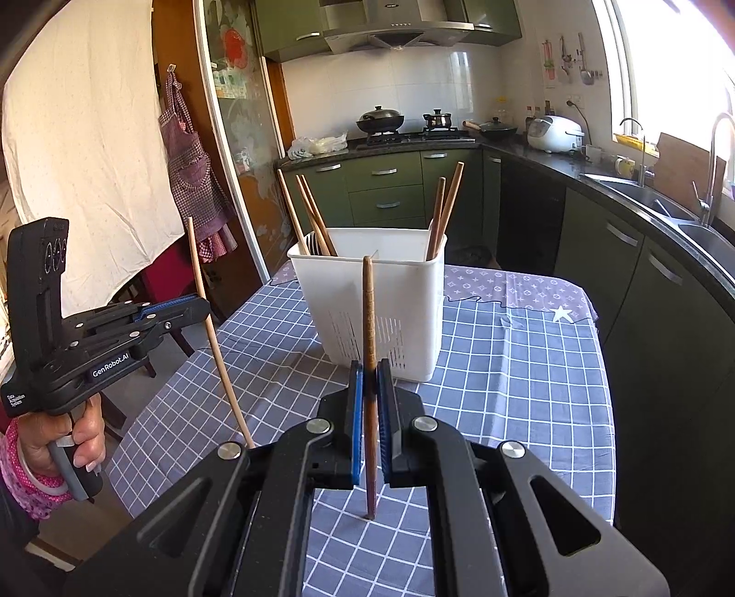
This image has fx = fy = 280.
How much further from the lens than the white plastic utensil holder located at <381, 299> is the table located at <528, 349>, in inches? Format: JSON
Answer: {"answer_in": 2.6}
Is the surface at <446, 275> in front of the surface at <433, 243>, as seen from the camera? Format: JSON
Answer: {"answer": false}
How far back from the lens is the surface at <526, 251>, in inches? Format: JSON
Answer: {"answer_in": 47.4}
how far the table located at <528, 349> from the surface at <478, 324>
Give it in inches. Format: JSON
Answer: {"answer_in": 3.2}
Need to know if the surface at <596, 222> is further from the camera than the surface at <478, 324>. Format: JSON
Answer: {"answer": true}
